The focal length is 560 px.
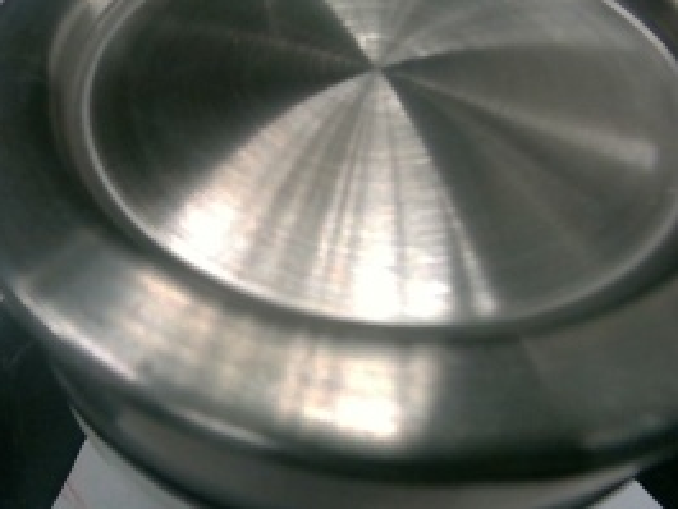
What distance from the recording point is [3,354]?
71mm

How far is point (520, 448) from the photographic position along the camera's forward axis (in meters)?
0.058

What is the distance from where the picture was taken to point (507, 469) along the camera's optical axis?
0.058 meters

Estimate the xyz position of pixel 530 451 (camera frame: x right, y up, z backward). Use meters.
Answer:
(0.019, -0.020, -0.058)

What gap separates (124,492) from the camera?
157 millimetres

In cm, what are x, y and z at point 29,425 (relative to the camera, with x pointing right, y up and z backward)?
(-4.3, -2.4, -7.3)

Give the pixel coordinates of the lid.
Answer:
[379,157]

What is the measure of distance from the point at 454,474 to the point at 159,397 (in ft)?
0.101

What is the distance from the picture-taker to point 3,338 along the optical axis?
74 millimetres

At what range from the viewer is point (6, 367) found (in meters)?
0.069

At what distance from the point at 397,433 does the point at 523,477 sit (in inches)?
0.51

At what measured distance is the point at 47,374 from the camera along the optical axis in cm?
7.7

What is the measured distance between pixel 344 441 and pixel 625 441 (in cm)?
3.0

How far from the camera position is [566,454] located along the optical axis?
0.059 m
